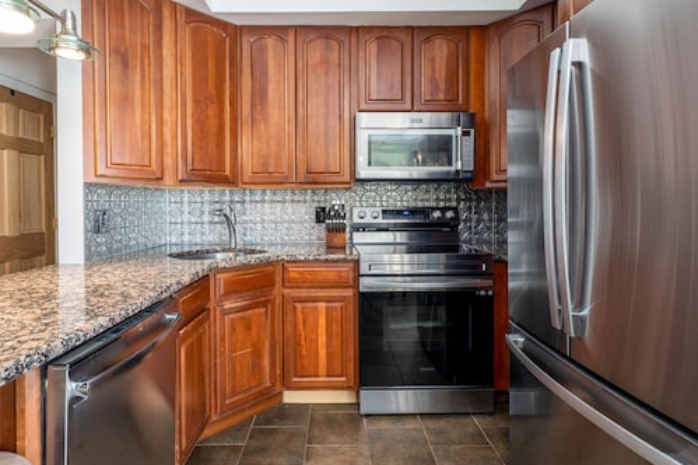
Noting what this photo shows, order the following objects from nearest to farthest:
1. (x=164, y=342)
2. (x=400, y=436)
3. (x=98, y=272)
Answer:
(x=164, y=342) → (x=98, y=272) → (x=400, y=436)

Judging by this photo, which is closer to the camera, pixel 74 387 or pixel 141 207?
pixel 74 387

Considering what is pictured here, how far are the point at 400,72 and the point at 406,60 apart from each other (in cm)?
8

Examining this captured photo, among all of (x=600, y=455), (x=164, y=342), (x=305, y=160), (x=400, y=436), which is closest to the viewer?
(x=600, y=455)

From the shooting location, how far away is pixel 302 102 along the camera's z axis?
2.67 m

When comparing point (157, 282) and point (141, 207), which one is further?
point (141, 207)

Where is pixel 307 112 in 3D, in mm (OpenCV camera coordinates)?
(-278, -786, 2678)

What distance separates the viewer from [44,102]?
307cm

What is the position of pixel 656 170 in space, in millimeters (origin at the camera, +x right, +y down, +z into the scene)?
(695, -144, 968)

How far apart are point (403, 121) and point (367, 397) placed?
1.66 meters

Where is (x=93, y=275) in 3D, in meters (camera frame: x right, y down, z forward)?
(-1.04, 0.17, 1.67)

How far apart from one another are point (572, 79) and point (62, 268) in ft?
6.96

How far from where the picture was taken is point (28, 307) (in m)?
1.17

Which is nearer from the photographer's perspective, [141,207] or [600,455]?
[600,455]

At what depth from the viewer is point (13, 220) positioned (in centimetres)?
280

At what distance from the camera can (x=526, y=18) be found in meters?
2.51

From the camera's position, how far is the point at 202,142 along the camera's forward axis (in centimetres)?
246

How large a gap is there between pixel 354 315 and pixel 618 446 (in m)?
1.50

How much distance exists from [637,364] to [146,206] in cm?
263

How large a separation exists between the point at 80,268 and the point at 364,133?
5.58 feet

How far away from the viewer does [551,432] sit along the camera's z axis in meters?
1.47

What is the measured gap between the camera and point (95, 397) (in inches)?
41.2

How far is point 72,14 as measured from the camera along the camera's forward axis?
1417mm
